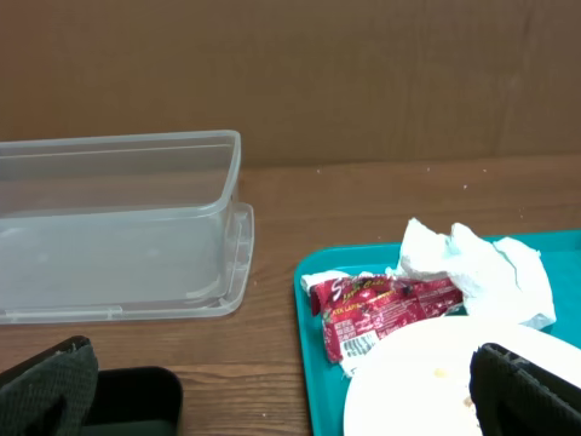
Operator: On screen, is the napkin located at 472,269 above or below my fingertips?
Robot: above
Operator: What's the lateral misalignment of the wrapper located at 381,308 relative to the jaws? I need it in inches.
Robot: right: 2.9 in
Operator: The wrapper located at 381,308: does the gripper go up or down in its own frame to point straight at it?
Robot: down
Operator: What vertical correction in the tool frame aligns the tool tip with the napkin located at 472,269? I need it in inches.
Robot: down: 4.1 in
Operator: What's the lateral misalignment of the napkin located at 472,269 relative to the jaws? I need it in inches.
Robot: right: 5.9 in
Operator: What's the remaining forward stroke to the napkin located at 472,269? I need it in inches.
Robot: 7.8 in
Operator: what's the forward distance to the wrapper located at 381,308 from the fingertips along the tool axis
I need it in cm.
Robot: 16.8 cm
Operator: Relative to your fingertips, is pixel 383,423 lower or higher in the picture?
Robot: lower
